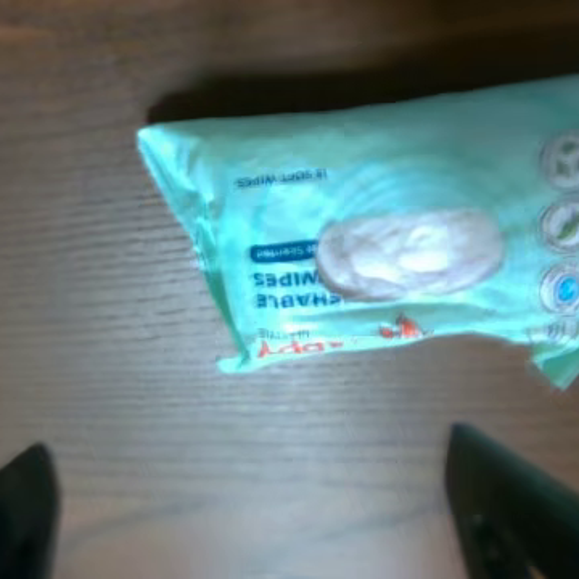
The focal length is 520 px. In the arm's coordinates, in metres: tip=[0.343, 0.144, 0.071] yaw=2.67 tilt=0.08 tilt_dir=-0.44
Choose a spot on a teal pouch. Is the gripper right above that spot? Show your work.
Teal pouch: pixel (396, 224)
Going straight down, the gripper lands at: (253, 336)
Error right in the picture: about 0.035 m
Error up in the picture: about 0.033 m
Picture right, in the arm's axes = (cos(yaw), sin(yaw)) = (cos(2.67), sin(2.67)) = (-0.891, 0.454)
Picture up, in the arm's axes = (-sin(yaw), cos(yaw)) = (-0.454, -0.891)
Move = error right * picture right + error up * picture up = 0.035 * (-0.891, 0.454) + 0.033 * (-0.454, -0.891) = (-0.046, -0.014) m
Goal = tip + move = (0.343, 0.144) + (-0.046, -0.014) = (0.297, 0.130) m
Length of the move = sqrt((-0.046)^2 + (-0.014)^2) = 0.048 m
Lined up (within 0.02 m)? 0.048 >= 0.02, so no
